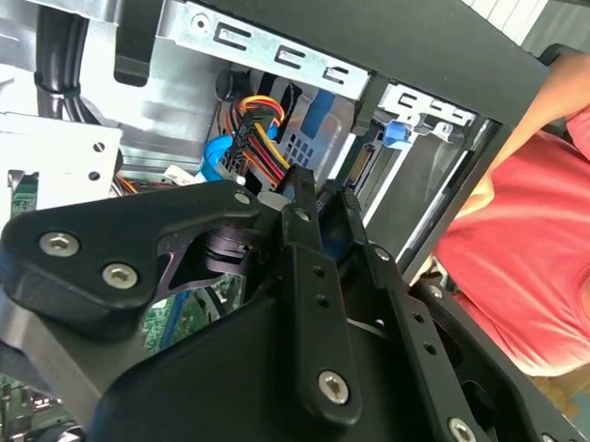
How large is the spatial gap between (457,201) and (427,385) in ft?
0.653

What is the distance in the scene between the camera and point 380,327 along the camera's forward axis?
9.5 cm

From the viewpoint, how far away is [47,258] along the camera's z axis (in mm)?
64

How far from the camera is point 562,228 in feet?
2.219

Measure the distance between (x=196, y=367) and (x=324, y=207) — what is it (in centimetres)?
10.0

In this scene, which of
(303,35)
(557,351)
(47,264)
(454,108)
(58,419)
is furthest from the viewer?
(557,351)

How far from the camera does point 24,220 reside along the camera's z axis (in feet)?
0.224

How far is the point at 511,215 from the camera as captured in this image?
2.393ft

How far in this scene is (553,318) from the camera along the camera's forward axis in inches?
28.04

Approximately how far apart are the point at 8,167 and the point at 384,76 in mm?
134

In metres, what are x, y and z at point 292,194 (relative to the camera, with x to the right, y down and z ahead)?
(-0.001, -0.009, 0.136)

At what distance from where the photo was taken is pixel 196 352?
0.215ft

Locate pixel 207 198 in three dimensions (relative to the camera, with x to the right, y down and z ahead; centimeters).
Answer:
(-2.3, -0.6, 10.2)

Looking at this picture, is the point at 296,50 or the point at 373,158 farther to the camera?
the point at 373,158

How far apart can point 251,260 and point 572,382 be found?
347.3cm

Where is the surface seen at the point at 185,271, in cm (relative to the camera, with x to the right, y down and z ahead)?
(-3.0, 1.4, 10.4)

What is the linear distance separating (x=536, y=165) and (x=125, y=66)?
77.9 centimetres

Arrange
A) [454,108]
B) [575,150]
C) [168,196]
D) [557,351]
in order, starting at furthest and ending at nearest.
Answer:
1. [557,351]
2. [575,150]
3. [454,108]
4. [168,196]

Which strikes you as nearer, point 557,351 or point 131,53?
point 131,53

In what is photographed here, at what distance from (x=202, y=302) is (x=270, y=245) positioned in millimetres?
271

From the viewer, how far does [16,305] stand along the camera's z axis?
64 mm

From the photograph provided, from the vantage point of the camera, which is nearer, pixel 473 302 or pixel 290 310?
pixel 290 310

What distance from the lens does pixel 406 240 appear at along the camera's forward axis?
0.262 meters
